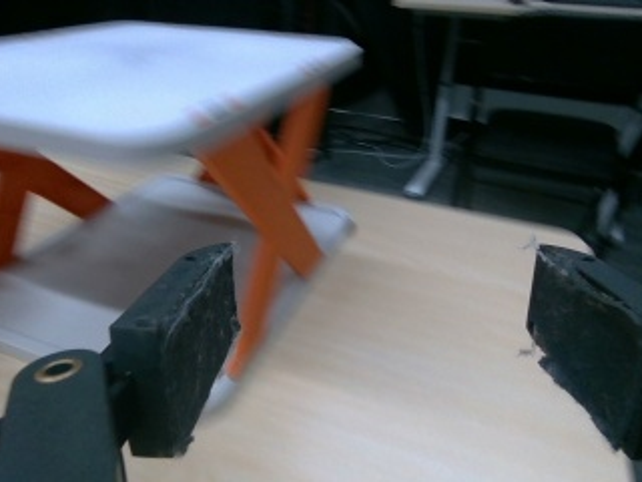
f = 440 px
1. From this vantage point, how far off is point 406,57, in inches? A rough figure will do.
80in.
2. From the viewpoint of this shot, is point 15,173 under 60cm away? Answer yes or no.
Yes.
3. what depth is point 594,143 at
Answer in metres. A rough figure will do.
1.20m.
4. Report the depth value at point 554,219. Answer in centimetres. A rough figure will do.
166cm.
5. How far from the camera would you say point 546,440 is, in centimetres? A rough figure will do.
24cm.
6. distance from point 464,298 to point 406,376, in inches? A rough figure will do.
4in.
